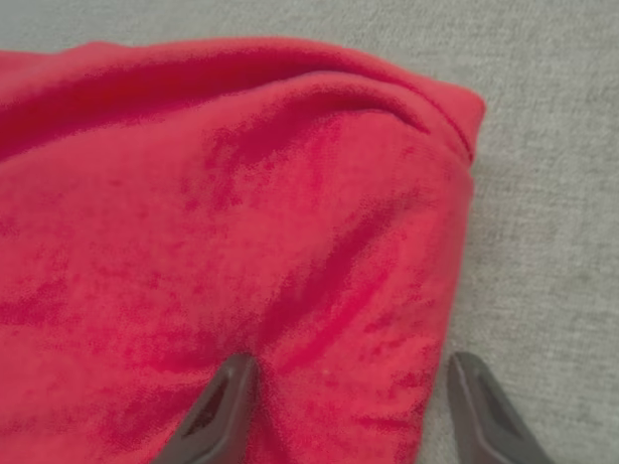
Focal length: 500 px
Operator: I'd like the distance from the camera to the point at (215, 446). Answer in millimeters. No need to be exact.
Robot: About 77 millimeters
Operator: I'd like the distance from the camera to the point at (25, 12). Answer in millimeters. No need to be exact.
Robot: About 279 millimeters
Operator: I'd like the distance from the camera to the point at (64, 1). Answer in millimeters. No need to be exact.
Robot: About 269 millimeters
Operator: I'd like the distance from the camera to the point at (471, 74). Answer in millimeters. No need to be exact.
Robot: About 138 millimeters
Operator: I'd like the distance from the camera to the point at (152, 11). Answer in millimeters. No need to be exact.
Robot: About 223 millimeters
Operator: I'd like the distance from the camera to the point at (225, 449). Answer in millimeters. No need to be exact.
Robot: About 78 millimeters
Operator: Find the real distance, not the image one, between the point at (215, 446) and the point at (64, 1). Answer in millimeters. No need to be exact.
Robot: About 261 millimeters
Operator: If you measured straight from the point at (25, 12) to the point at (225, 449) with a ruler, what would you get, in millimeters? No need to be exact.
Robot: About 280 millimeters
